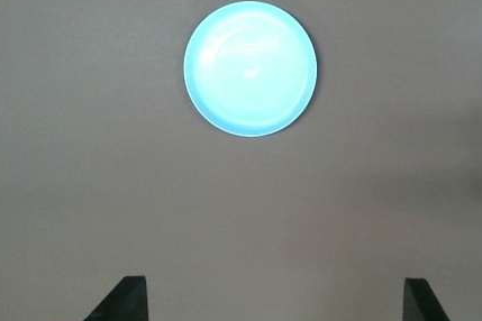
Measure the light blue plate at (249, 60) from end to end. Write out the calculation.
Actual span ≈ 18.5 cm
Edge pixels: (250, 1), (250, 136)
Span in the image = 136 − 1 = 135 px
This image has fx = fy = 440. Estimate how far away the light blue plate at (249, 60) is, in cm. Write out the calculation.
Distance from the camera = focal length × actual span ÷ span in the image = 440 × 18.5 ÷ 135 = 60.3 cm
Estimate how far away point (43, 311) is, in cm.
69.3
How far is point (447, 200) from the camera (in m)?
0.630
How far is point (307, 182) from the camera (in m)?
0.637
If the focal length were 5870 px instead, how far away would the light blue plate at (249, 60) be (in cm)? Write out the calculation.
Distance from the camera = focal length × actual span ÷ span in the image = 5870 × 18.5 ÷ 135 = 804.4 cm
